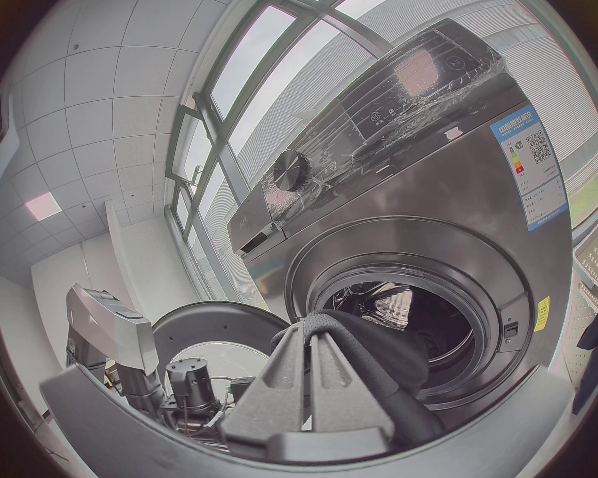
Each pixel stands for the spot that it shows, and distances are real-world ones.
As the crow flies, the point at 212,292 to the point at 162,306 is 108cm.
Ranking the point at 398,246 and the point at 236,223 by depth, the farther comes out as the point at 236,223.
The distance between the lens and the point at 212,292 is 317cm.
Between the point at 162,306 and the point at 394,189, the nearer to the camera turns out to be the point at 394,189.
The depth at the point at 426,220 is 15cm.
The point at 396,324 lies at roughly 50cm from the camera.
